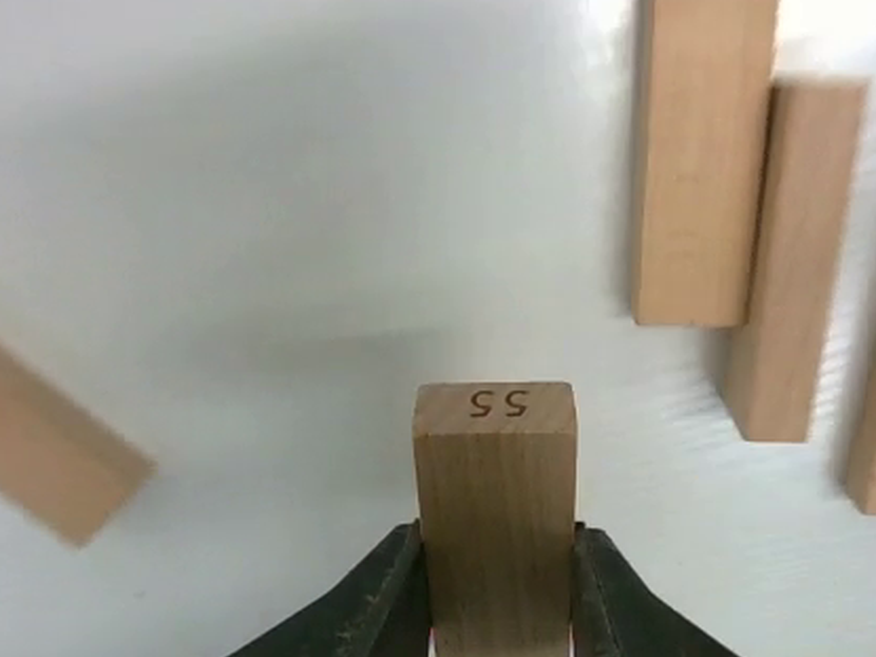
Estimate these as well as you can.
### If a scanner moves across this frame right to left, which of the matching wooden block at (817, 113) or the light tan rectangular wooden block at (494, 446) gets scanned earlier?
The matching wooden block

### The arm must reach the light tan rectangular wooden block at (494, 446), starting from the matching wooden block at (817, 113); which direction across the image is that, left or right?
Left

